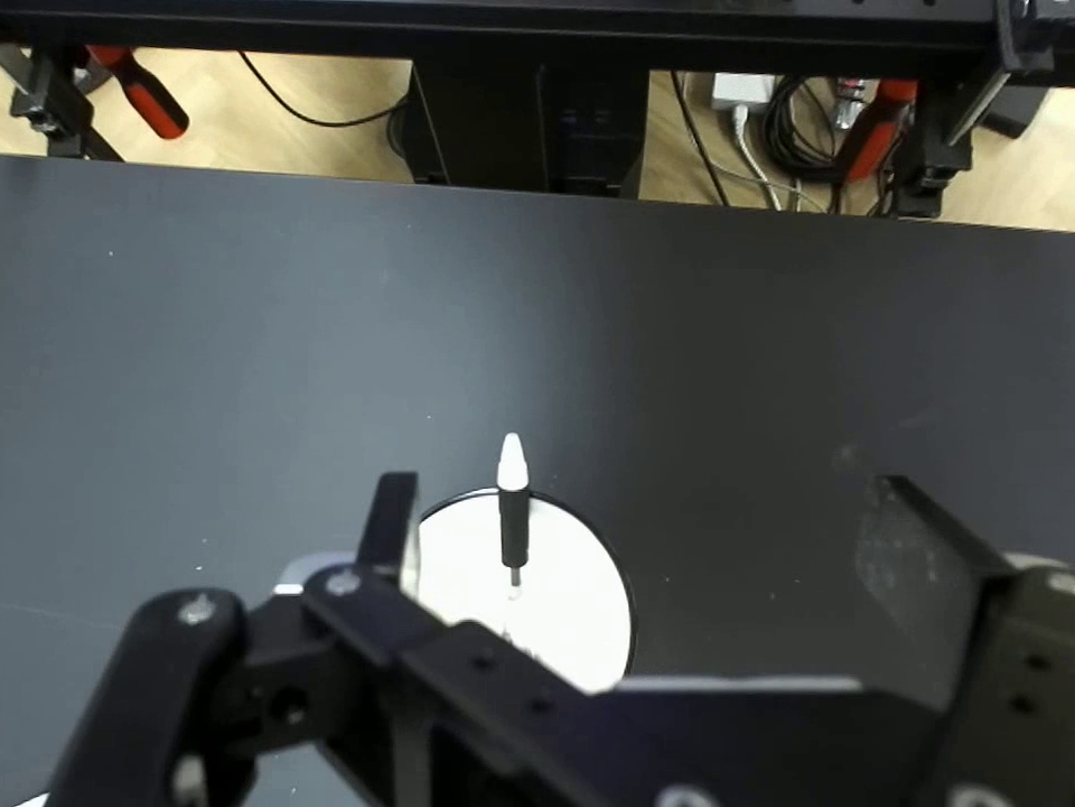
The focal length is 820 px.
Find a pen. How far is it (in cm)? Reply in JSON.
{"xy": [513, 527], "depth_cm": 29.1}
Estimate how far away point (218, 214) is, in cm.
44.9
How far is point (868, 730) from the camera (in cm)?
8.9
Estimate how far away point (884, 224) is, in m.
0.402
